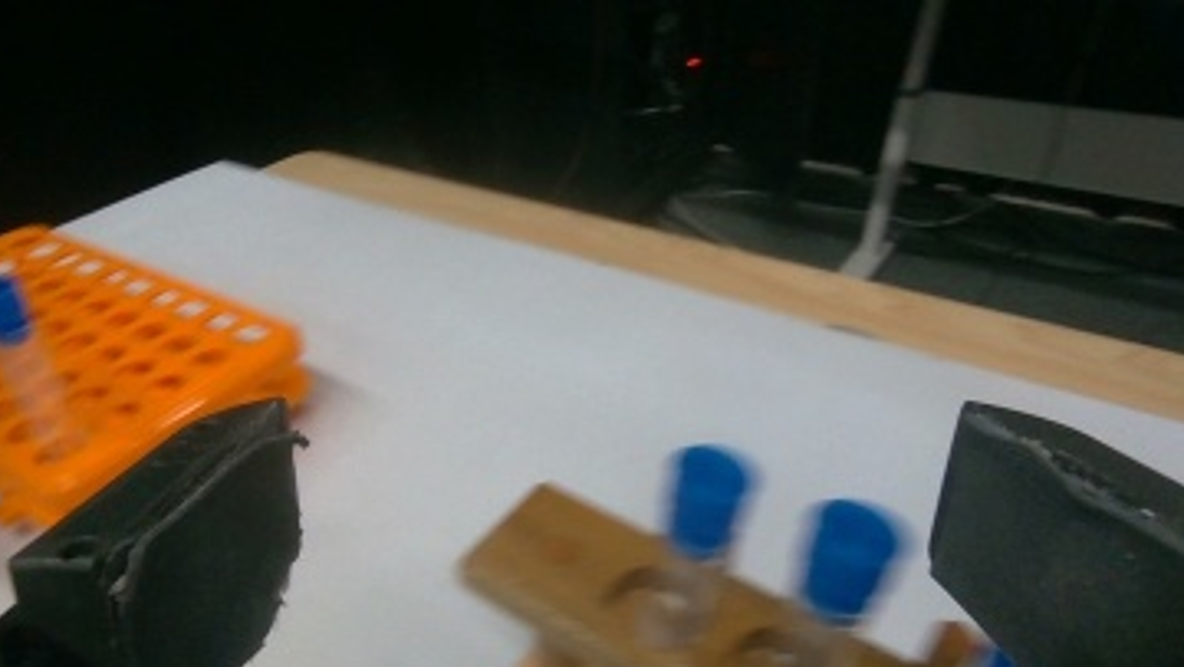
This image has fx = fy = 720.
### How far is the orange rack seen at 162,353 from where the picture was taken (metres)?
Around 0.319 m.

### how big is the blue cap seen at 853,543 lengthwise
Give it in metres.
Around 0.022 m.

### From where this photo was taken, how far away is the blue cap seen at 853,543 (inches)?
Around 4.8 in.

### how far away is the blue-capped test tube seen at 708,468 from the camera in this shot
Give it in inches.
Around 5.4 in.

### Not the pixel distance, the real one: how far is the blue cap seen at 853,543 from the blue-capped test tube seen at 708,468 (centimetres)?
Around 2.9 cm.

